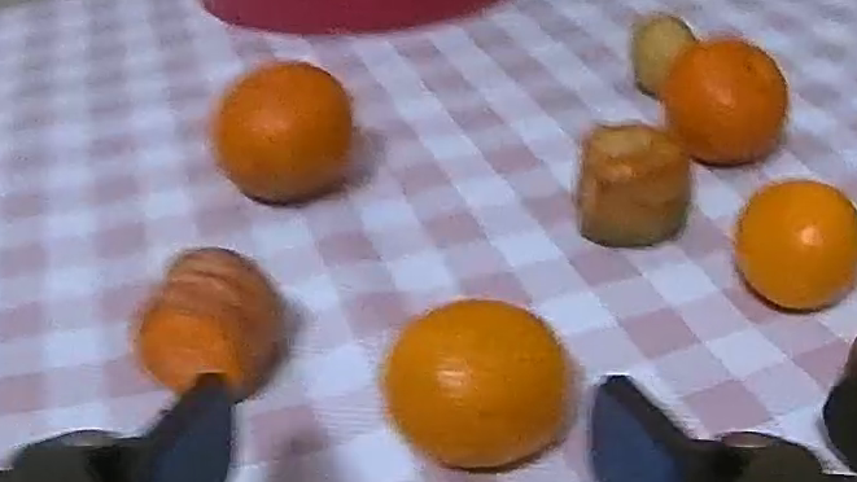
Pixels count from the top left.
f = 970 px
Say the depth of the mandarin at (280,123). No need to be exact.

26 cm.

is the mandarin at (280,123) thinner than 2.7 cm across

Nope.

